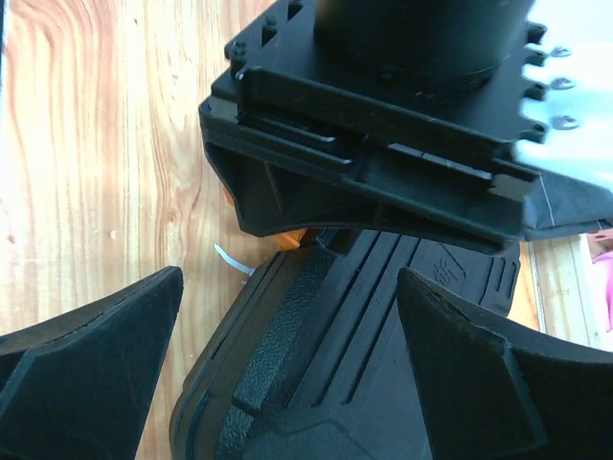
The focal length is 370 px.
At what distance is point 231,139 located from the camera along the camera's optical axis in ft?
0.372

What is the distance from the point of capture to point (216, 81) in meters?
0.103

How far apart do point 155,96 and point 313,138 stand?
0.146 metres

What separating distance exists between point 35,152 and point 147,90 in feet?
0.222

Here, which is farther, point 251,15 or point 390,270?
point 251,15

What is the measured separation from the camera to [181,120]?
0.708ft

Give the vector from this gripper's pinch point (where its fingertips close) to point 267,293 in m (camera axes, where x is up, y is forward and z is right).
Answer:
(-0.009, 0.011, -0.009)

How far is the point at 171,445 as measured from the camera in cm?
15.0

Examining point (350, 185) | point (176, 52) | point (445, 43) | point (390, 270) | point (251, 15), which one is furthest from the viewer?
point (251, 15)

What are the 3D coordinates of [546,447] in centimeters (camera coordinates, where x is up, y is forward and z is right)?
(-3.8, 6.3, 4.2)

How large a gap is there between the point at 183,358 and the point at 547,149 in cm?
17.1

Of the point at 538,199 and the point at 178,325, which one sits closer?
the point at 178,325

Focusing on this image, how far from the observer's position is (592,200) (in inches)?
14.15

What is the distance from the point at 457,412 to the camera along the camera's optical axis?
0.301 feet

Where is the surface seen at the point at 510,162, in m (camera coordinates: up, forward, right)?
(0.016, 0.090, 0.050)

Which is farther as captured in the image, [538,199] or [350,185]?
[538,199]

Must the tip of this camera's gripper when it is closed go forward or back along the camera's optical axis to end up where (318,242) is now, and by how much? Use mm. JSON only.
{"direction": "forward", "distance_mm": 22}

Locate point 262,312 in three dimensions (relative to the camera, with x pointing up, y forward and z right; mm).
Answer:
(-34, 150, -16)

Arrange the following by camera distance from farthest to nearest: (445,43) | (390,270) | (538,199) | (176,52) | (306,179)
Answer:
(538,199)
(176,52)
(390,270)
(306,179)
(445,43)

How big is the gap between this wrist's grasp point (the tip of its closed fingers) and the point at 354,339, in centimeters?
4.0

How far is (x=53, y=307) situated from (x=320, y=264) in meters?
0.116

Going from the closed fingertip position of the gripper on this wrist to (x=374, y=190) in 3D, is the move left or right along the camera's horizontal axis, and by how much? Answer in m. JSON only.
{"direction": "right", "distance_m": 0.026}

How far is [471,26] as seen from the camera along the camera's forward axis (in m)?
0.083

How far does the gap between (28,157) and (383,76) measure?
0.162m

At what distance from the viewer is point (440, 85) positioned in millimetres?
94

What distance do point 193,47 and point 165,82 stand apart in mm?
37

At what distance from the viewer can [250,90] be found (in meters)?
0.103
